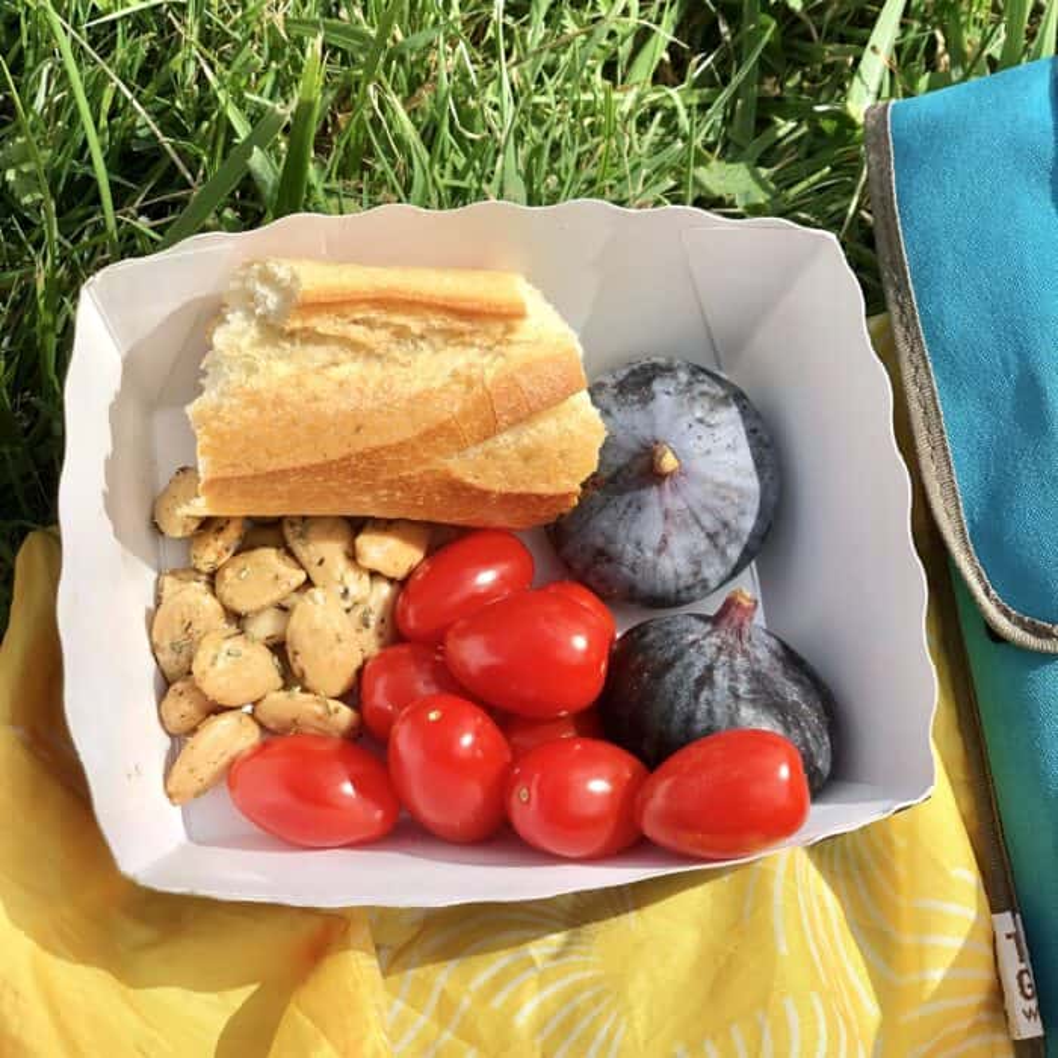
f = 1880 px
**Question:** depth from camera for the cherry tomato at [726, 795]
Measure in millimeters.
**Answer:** 378 millimeters

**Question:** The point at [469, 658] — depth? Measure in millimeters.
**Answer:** 402 millimeters

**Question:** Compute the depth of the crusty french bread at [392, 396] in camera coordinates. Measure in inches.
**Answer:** 15.5 inches

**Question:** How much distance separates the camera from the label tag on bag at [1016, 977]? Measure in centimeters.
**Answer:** 40.8 centimeters

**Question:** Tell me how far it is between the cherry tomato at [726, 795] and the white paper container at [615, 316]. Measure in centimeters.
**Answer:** 11.7 centimeters

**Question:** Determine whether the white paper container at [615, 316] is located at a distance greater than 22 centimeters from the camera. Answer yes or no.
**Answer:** Yes

